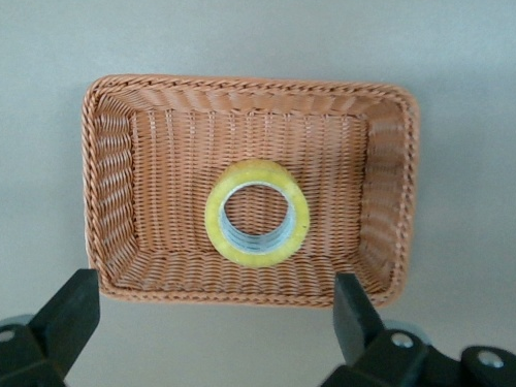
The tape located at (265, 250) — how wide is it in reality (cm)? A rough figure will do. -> 11 centimetres
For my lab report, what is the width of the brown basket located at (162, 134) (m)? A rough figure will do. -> 0.24 metres
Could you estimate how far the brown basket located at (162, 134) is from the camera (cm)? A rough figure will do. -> 47 centimetres
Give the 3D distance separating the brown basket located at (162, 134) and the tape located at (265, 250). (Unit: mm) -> 176 millimetres
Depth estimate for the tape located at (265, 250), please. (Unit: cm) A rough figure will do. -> 44 centimetres
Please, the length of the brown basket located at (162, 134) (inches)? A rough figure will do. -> 14 inches
